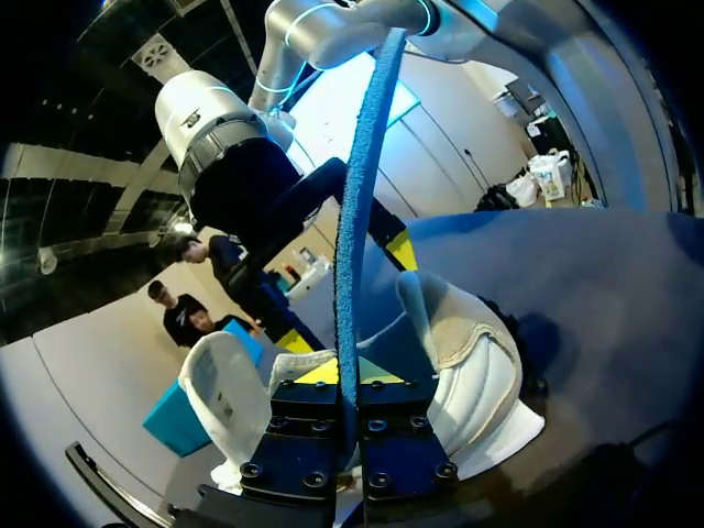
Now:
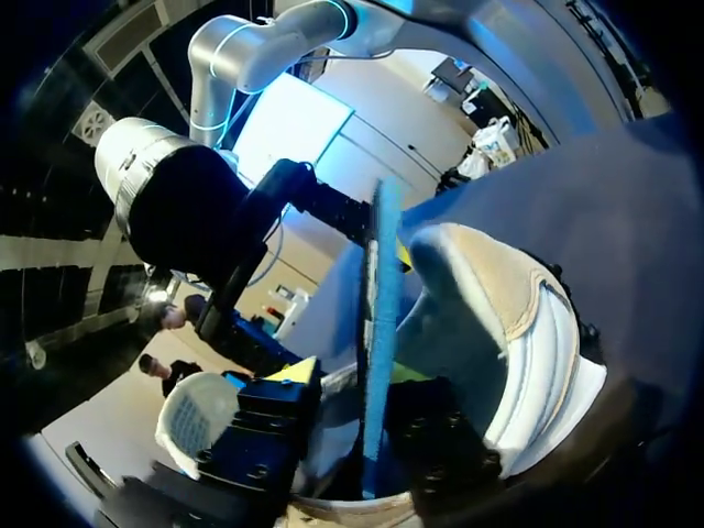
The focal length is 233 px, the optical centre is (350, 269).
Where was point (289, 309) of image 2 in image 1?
[307, 273]
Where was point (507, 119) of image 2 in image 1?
[567, 154]
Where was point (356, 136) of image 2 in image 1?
[416, 127]
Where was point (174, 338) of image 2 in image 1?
[189, 271]
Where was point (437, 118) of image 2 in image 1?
[500, 131]
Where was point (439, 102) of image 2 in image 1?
[506, 116]
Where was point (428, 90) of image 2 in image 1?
[498, 102]
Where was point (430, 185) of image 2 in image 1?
[476, 193]
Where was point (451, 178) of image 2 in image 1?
[497, 194]
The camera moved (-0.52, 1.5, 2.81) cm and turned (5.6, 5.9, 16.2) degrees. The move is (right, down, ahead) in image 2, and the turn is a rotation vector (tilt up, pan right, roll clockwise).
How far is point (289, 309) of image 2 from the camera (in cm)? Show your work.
Match in image 1: (307, 273)
Lens distortion: small
Corrected for the turn = (307, 273) rotated by (-5.6, -5.9, -16.2) degrees = (288, 312)
Parallax in y = 312 - 309 = 3 px, too small to triangulate
Depth ≈ 187.3 cm
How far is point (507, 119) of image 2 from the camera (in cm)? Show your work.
Match in image 1: (567, 154)
Lens distortion: too large to triangulate
Depth ≈ 140.0 cm
